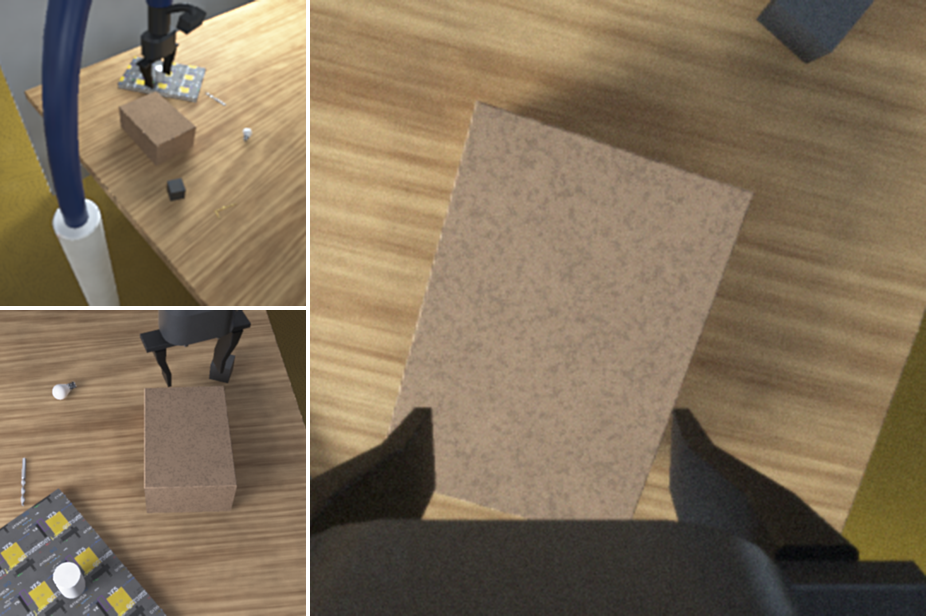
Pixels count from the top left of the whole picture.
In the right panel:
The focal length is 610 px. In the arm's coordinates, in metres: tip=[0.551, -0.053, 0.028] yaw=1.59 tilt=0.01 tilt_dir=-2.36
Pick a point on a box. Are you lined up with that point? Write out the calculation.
Box: pixel (562, 317)
Going straight down, the gripper lands at: (566, 332)
Gap right in the image ≈ -0.001 m
Gap up in the image ≈ 0.007 m
Image right, in the arm's axes = (cos(yaw), sin(yaw)) = (cos(1.59), sin(1.59)) = (-0.019, 1.000)
Image up, in the arm's axes = (-sin(yaw), cos(yaw)) = (-1.000, -0.019)
Move = gap right · image right + gap up · image up = -0.001 · (-0.019, 1.000) + 0.007 · (-1.000, -0.019) = (-0.007, -0.001) m
Target = tip + move = (0.551, -0.053) + (-0.007, -0.001) = (0.544, -0.054) m
Length of the move = √((-0.007)² + (-0.001)²) = 0.007 m
Lined up (within 0.02 m)? 0.007 < 0.02, so yes
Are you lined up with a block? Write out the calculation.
Block: pixel (812, 24)
Going straight down, the gripper lands at: (566, 332)
Gap right in the image ≈ 0.101 m
Gap up in the image ≈ 0.125 m
Image right, in the arm's axes = (cos(yaw), sin(yaw)) = (cos(1.59), sin(1.59)) = (-0.019, 1.000)
Image up, in the arm's axes = (-sin(yaw), cos(yaw)) = (-1.000, -0.019)
Move = gap right · image right + gap up · image up = 0.101 · (-0.019, 1.000) + 0.125 · (-1.000, -0.019) = (-0.127, 0.099) m
Target = tip + move = (0.551, -0.053) + (-0.127, 0.099) = (0.424, 0.046) m
Length of the move = √((-0.127)² + 0.099²) = 0.161 m
Lined up (within 0.02 m)? 0.161 ≥ 0.02, so no
